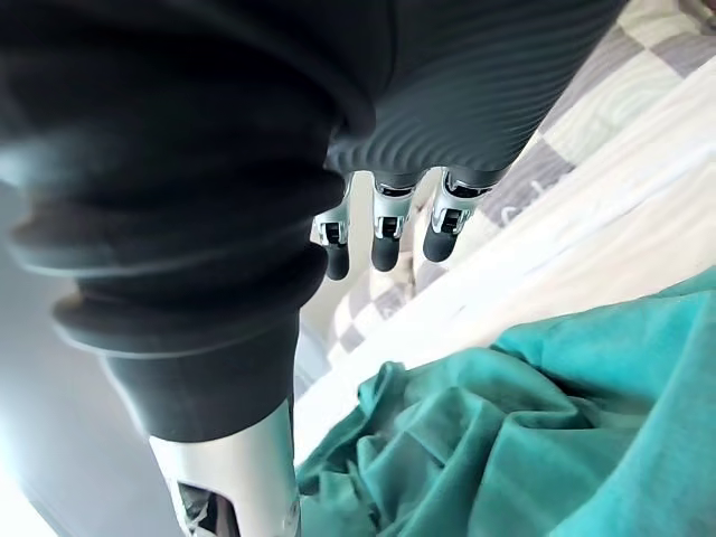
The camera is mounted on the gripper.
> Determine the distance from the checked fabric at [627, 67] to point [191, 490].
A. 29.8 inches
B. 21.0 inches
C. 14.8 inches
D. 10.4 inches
B. 21.0 inches
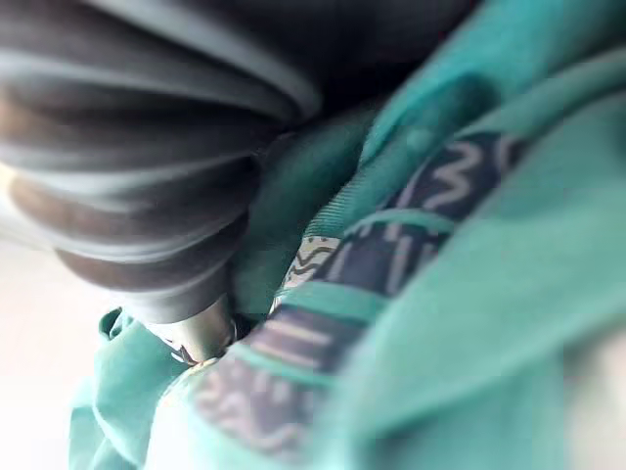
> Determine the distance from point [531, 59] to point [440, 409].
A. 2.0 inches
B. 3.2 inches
B. 3.2 inches
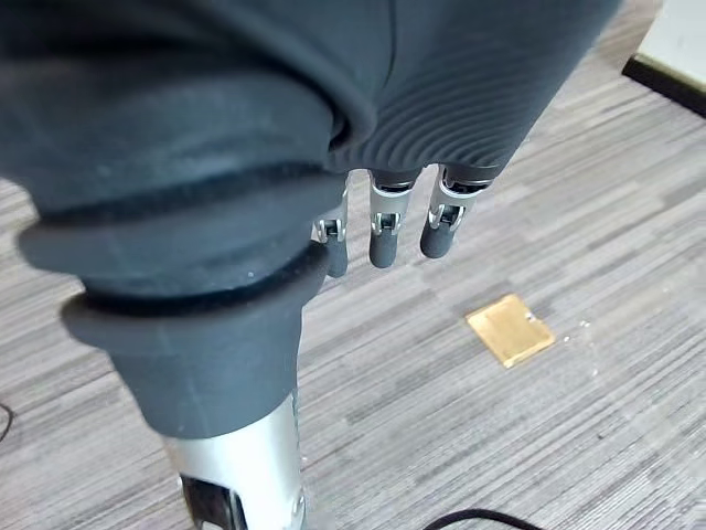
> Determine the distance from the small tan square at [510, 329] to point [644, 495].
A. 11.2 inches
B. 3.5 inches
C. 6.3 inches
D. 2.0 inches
A. 11.2 inches
